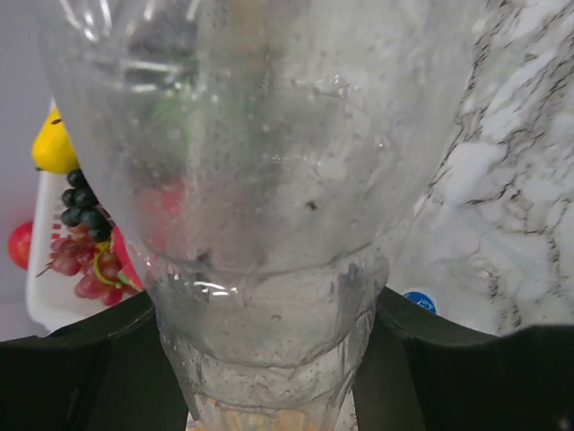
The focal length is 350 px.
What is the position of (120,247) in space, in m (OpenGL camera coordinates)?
(-0.133, -0.022, -0.276)

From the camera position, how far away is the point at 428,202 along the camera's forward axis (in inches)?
9.19

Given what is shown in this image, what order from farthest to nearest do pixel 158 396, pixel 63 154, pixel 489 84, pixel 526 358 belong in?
pixel 63 154, pixel 489 84, pixel 158 396, pixel 526 358

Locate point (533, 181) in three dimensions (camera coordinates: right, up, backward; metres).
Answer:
(0.140, 0.022, -0.200)

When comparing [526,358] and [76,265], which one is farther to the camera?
[76,265]

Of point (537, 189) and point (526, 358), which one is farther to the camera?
point (537, 189)

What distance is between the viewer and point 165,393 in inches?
3.67

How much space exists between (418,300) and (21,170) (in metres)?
0.54

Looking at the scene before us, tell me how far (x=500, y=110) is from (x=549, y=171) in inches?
1.87

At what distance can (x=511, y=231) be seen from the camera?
20.3cm

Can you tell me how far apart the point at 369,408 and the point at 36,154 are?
388 mm

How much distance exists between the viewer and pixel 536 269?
0.19m

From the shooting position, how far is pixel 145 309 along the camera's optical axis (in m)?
0.09

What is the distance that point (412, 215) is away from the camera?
0.790ft

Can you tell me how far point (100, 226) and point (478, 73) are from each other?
32.9 cm

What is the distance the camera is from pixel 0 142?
44.6cm

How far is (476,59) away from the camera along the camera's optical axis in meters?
0.23
